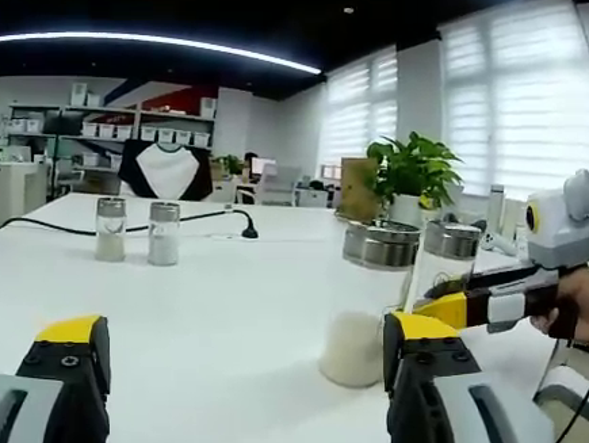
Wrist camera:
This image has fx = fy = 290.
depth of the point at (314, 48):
348.6 cm
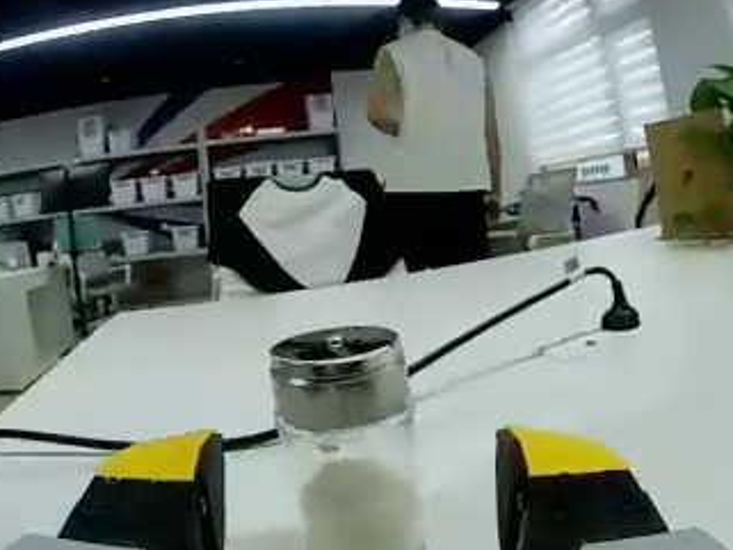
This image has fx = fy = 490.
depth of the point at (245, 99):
467.2 cm
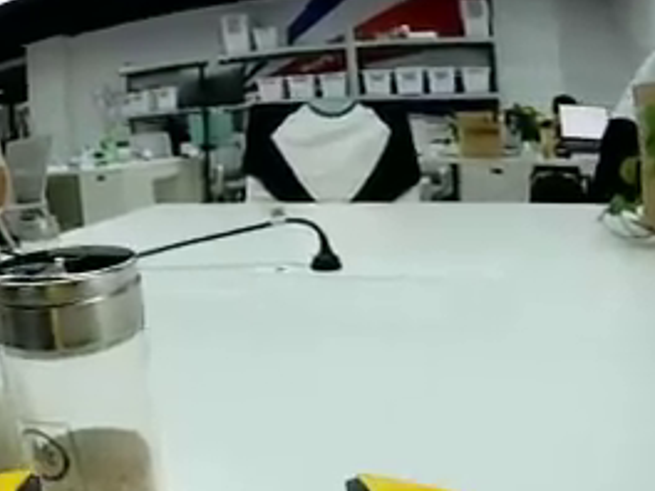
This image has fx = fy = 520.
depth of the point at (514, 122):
308.7 cm
